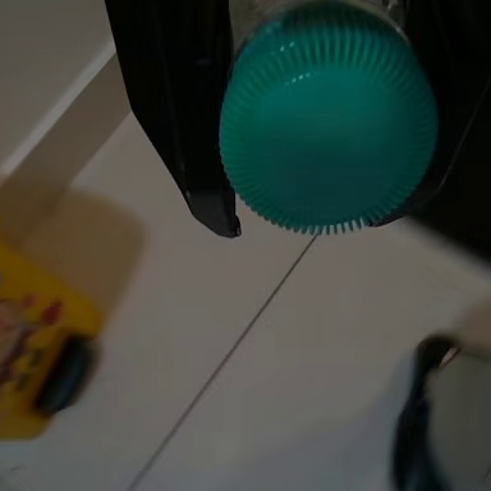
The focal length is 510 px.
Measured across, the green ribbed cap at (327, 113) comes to 2.9 centimetres.
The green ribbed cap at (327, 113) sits 6.5 centimetres from the camera.
